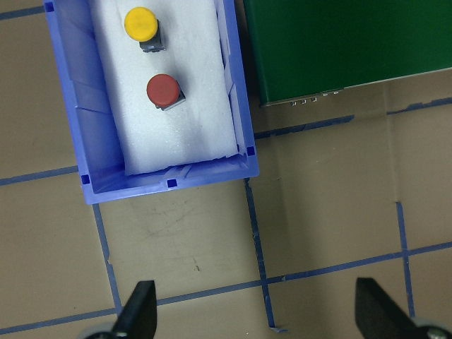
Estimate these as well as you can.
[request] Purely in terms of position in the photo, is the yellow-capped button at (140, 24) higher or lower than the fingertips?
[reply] Higher.
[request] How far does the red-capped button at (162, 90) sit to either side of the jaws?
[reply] Left by 92 mm.
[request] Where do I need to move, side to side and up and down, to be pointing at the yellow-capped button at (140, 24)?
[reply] Left by 116 mm and up by 202 mm.
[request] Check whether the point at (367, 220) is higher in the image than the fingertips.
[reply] Yes.
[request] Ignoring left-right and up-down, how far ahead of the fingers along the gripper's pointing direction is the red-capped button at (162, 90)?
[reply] 247 mm.
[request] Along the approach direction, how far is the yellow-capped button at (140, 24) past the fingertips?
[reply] 246 mm.
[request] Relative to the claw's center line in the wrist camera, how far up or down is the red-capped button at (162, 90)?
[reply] Up by 127 mm.
